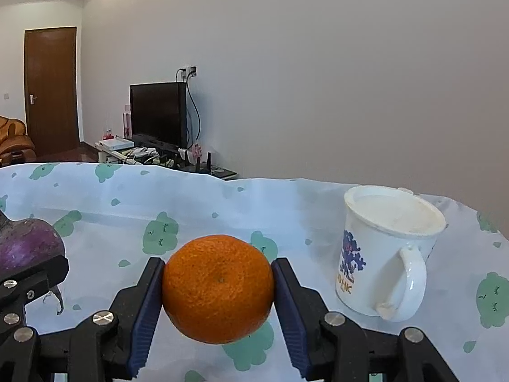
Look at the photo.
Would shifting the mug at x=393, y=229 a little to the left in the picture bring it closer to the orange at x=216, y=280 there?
Yes.
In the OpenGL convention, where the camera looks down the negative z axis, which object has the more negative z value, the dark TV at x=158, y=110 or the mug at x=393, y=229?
The dark TV.
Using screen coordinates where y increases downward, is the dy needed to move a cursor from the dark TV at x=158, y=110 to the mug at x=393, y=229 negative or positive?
Positive.
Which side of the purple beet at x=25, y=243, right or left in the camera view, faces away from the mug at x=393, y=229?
Left.
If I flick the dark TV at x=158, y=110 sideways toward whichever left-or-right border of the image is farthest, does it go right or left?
Right.
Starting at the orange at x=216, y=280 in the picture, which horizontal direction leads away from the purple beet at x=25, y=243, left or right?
Right.
